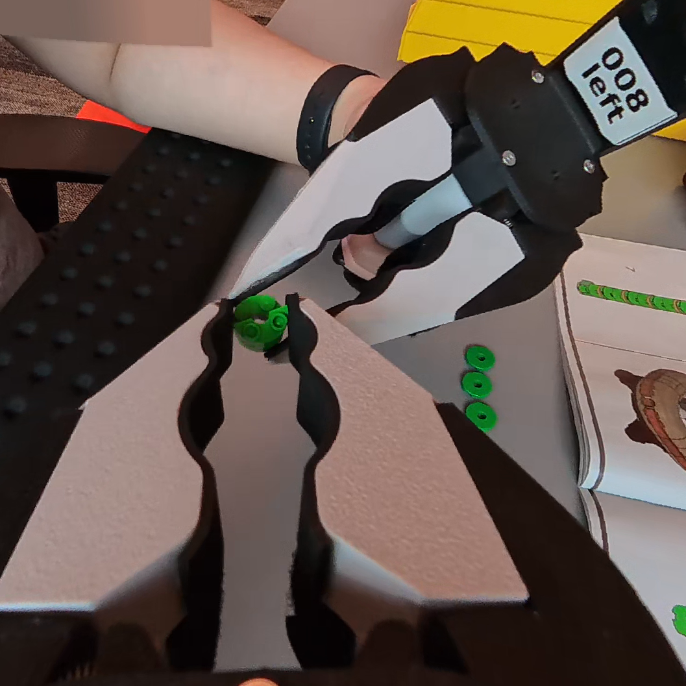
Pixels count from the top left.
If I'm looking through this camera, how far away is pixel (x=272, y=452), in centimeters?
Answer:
25.7 centimeters
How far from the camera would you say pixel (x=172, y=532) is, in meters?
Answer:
0.069 meters
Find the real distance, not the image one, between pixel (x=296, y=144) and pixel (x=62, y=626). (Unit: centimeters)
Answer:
30.2 centimeters
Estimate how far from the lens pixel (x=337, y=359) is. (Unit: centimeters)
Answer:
10.9 centimeters
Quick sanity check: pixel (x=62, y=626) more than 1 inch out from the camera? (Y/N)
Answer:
Y
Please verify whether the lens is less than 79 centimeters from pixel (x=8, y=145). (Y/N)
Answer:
Y
